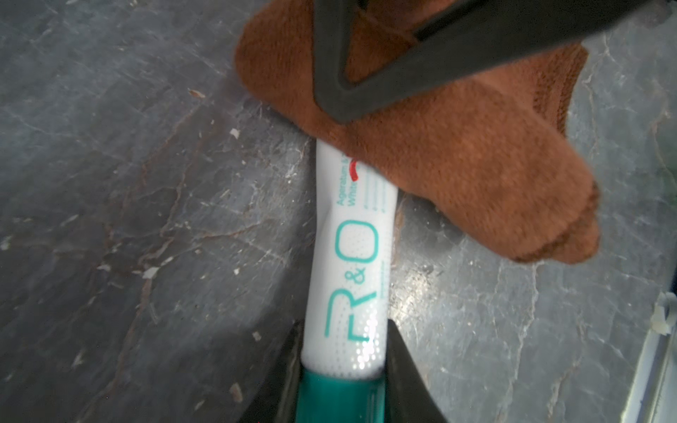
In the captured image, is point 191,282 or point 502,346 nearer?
point 191,282

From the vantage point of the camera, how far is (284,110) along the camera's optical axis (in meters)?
0.10

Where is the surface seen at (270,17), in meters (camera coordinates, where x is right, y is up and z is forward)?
(-0.024, 0.061, 0.081)

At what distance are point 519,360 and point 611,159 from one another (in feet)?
0.49

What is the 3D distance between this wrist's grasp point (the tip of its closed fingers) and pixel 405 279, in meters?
0.04

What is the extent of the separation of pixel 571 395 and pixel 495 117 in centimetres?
13.7

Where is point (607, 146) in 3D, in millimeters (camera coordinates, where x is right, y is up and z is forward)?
(187, 39, 165)

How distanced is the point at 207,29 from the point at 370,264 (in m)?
0.13

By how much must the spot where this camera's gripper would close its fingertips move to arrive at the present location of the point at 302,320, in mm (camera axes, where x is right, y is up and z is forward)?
(-16, 7, 2)

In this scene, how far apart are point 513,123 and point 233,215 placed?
11.1cm

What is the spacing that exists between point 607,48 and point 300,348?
0.31 metres

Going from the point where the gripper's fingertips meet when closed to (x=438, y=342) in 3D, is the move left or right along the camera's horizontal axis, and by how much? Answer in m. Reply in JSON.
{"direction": "right", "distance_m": 0.045}

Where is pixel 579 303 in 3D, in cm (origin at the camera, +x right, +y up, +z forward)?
(13.2, -5.0, 13.0)

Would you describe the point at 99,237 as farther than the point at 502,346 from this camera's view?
No

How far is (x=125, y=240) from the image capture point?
92 mm

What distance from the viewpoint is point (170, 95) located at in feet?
0.35

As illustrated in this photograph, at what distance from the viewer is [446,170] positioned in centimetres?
8.9

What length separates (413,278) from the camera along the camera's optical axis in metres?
0.11

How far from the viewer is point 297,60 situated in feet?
0.28

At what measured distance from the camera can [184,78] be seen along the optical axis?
0.11 metres

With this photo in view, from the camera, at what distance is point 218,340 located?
3.58 inches

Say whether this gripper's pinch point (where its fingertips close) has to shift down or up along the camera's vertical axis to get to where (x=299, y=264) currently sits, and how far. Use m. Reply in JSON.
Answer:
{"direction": "up", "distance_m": 0.027}

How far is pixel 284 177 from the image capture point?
110 mm

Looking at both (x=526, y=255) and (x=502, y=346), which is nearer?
(x=526, y=255)

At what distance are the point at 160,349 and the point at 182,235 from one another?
1.55 inches
